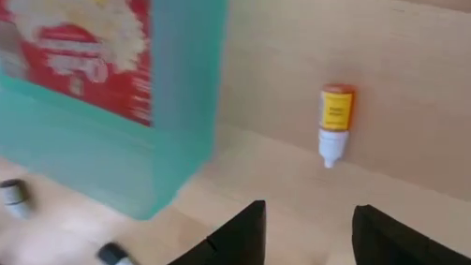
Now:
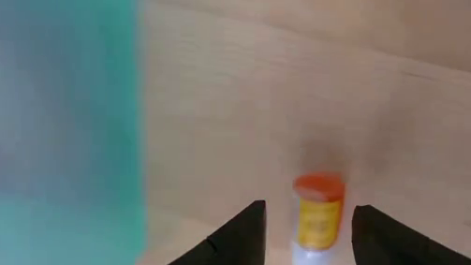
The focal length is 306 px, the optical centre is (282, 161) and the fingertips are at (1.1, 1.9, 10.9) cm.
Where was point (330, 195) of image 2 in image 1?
[345, 90]
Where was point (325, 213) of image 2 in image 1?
[342, 101]
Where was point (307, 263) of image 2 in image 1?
[329, 145]
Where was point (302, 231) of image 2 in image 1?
[326, 117]
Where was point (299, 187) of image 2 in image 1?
[325, 87]
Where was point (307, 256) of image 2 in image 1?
[329, 136]
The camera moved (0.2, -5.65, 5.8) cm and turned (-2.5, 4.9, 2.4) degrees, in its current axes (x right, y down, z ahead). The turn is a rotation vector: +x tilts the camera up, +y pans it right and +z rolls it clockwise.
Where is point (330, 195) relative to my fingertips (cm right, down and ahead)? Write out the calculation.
Same point in image 1: (345, 90)
Lens distortion: small
With the camera's turn undone = (345, 90) rotated by (2.5, -4.9, -2.4) degrees = (315, 75)
Shift in y = 75 - 195 = -120 px
Pixels from centre = 75 - 161 = -86 px
Depth = (focal length · move down - pixels from centre · move ahead) / shift = (306 · (-5.65) - (-86) · 5.8) / (-120) = (-1728.9 - (-498.8)) / (-120) = -1230.1 / (-120) = 10.3 cm
Right of the camera = (x - centre x) · depth / focal length = (330 - 282) · 10.3 / 306 = 1.6 cm
Down from the camera = (y - centre y) · depth / focal length = (195 - 161) · 10.3 / 306 = 1.1 cm
From the fingertips = (right, down, depth) - fingertips = (1.6, 1.1, 10.3) - (1.1, 1.9, 10.9) = (0.5, -0.8, -0.6) cm
Between the fingers? yes
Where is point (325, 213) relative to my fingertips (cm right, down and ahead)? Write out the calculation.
Same point in image 1: (342, 101)
Lens distortion: small
With the camera's turn undone = (342, 101) rotated by (2.5, -4.9, -2.4) degrees = (313, 86)
Shift in y = 86 - 213 = -127 px
Pixels from centre = 86 - 161 = -75 px
Depth = (focal length · move down - pixels from centre · move ahead) / shift = (306 · (-5.65) - (-75) · 5.8) / (-127) = (-1728.9 - (-435)) / (-127) = -1293.9 / (-127) = 10.2 cm
Right of the camera = (x - centre x) · depth / focal length = (325 - 282) · 10.2 / 306 = 1.4 cm
Down from the camera = (y - centre y) · depth / focal length = (213 - 161) · 10.2 / 306 = 1.7 cm
From the fingertips = (right, down, depth) - fingertips = (1.4, 1.7, 10.2) - (1.1, 1.9, 10.9) = (0.3, -0.2, -0.7) cm
Between the fingers? yes
